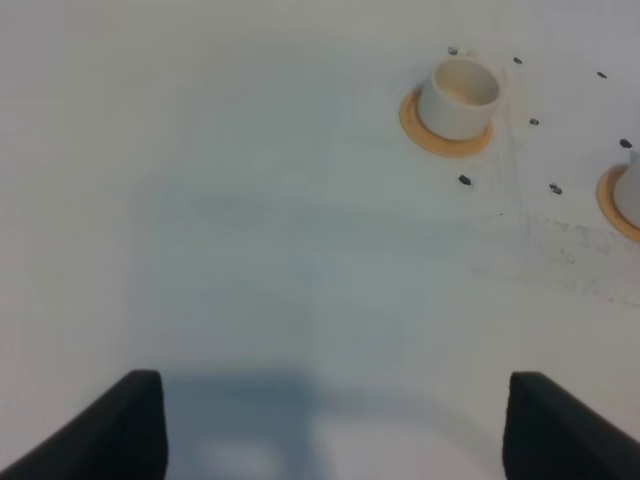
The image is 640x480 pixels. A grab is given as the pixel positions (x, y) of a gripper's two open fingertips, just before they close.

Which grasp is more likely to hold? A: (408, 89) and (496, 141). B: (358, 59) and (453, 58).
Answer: A

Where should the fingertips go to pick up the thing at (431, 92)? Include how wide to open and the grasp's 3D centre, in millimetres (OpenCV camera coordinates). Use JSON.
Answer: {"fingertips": [[401, 96], [505, 117]], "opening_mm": 85, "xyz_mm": [110, -90, 403]}

